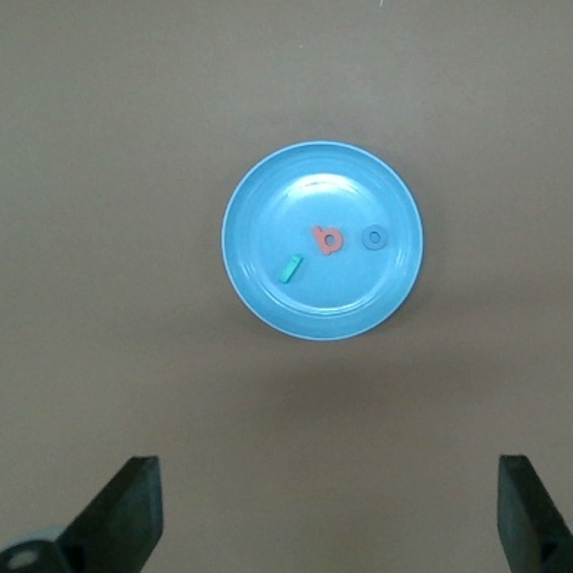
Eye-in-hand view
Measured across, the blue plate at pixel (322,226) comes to 19.7 cm.
